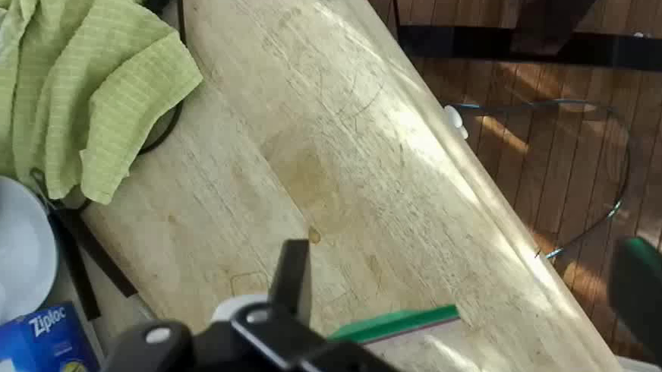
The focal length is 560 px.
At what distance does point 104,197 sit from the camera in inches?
24.04

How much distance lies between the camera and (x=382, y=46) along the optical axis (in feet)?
1.808

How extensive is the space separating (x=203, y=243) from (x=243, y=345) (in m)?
0.510

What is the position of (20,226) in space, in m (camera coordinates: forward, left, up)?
(0.659, 0.357, -0.047)

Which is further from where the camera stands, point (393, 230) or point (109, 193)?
point (109, 193)

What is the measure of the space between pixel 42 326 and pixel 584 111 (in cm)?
131.6

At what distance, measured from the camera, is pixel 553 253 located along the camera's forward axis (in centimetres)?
144.6

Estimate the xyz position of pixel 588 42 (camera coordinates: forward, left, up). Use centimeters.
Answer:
(140.4, -66.0, 36.9)

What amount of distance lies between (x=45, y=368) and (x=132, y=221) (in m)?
0.171

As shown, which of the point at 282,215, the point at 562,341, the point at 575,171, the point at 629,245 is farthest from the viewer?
the point at 575,171

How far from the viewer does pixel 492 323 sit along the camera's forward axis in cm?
52.4

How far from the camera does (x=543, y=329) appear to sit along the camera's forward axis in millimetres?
512

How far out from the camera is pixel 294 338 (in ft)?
0.350

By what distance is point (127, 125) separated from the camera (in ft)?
1.965

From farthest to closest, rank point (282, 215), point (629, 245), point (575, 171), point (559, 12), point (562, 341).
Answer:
point (575, 171), point (559, 12), point (282, 215), point (562, 341), point (629, 245)

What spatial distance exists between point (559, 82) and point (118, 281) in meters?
1.227

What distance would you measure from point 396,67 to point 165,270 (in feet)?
1.082

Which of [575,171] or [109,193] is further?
[575,171]

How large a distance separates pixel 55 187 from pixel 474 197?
45.1 centimetres

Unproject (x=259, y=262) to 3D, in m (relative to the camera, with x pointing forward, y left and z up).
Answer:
(0.587, 0.075, -0.080)

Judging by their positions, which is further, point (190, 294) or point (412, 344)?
point (190, 294)

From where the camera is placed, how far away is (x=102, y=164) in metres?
0.602

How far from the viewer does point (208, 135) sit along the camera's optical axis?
23.81 inches
